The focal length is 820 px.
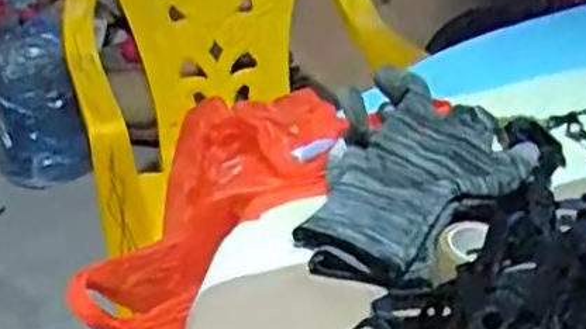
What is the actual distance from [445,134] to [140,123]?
2.061 metres

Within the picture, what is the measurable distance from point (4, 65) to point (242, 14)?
3.055 ft

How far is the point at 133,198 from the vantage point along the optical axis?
117.3 cm

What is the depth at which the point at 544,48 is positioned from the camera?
0.719 metres

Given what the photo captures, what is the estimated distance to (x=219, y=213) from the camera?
52.0 cm

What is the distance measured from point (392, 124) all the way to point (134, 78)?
6.766 feet

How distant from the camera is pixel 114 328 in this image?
43.3 centimetres

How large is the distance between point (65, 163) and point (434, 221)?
2.064m

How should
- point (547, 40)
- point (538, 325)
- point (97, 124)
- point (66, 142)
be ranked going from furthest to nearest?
1. point (66, 142)
2. point (97, 124)
3. point (547, 40)
4. point (538, 325)

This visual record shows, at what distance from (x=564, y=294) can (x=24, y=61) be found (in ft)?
6.690

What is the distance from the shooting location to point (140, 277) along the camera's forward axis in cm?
48.2

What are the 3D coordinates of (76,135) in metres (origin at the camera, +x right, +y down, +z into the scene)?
(-0.632, -0.085, 2.373)

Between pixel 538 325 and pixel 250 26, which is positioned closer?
pixel 538 325

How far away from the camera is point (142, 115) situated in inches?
97.75

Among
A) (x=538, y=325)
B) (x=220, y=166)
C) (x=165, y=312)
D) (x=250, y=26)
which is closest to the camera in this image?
(x=538, y=325)

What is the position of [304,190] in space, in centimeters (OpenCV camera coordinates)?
(0.7, 1.6, 50.1)

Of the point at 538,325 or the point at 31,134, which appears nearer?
the point at 538,325

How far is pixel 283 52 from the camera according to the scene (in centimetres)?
168.7

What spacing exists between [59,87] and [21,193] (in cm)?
31.6

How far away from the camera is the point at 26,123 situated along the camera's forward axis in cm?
245.1

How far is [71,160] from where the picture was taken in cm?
235.8

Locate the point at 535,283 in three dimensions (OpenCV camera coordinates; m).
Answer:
(0.097, 0.048, 0.337)
